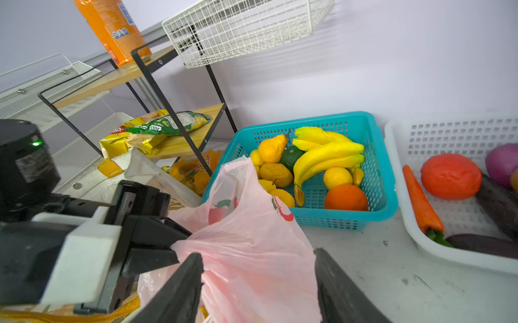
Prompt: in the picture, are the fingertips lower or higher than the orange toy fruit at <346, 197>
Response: Lower.

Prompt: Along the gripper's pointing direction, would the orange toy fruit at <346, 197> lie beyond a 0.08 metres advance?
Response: Yes.

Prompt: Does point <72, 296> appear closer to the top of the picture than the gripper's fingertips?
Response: No.

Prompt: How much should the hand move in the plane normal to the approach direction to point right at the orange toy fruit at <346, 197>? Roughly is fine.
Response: Right by 0.16 metres and down by 0.12 metres.

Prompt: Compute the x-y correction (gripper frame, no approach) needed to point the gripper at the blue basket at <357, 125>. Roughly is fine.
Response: Right by 0.24 metres and down by 0.04 metres.

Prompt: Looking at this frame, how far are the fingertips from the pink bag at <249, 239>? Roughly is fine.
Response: 0.08 metres.

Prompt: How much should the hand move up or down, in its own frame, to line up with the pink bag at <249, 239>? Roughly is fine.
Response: Down by 0.05 metres.

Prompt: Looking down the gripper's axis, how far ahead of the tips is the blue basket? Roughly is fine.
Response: 0.35 metres.

